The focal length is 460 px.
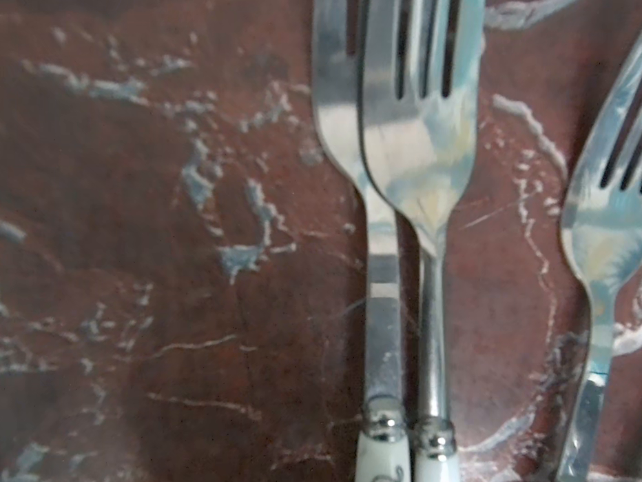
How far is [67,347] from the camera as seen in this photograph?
0.09m

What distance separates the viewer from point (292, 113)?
8.8 centimetres

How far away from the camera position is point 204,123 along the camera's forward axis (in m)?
0.09

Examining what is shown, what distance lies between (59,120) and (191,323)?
0.132 ft

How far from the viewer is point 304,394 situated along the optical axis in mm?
95

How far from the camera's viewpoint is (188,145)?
0.09 m

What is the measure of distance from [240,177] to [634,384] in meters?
0.10

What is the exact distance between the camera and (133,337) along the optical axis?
8.9 centimetres

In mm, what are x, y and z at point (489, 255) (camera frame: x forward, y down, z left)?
(97, 3, -35)

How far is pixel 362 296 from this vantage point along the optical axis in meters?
0.09

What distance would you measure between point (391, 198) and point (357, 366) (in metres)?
0.03

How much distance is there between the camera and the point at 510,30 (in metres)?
0.09

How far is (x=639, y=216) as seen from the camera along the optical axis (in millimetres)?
100

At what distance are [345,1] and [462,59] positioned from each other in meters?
0.02

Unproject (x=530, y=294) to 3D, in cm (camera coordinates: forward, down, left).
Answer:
(10.0, 1.1, -4.5)

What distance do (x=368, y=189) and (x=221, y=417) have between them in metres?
0.05

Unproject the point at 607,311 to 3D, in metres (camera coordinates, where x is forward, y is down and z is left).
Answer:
(0.099, 0.015, -0.062)

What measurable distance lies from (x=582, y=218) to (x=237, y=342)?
0.249 feet
